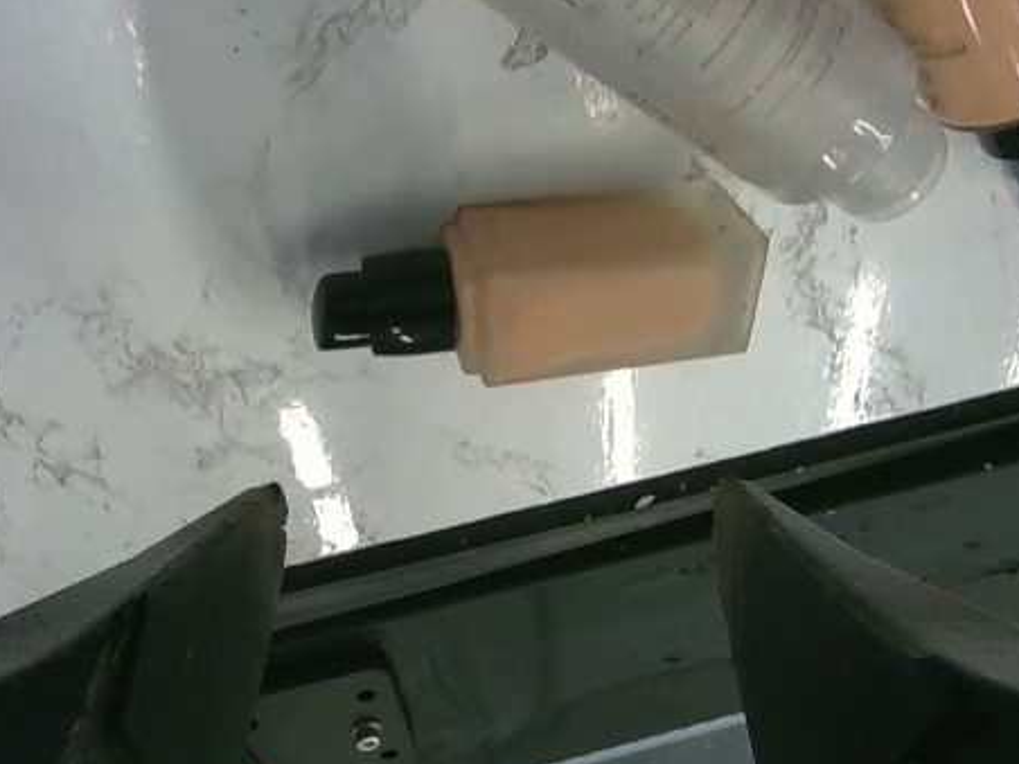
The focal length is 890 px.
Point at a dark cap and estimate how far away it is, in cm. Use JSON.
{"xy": [395, 307], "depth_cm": 19.1}
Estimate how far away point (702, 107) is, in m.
0.163
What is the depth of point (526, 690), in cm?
33.1
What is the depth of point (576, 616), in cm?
31.1
